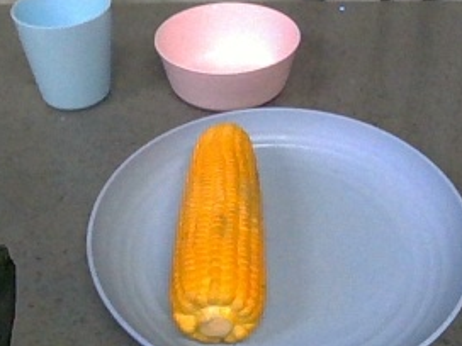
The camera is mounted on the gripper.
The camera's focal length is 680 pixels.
Q1. Is the corn's width bigger than 2 cm? True or false?
A1. True.

Q2. What's the z-distance of the cup from the camera (centimetres)?
A2. 51.8 cm.

Q3. Which of the corn and the plate is the camera farther from?
A3. The plate.

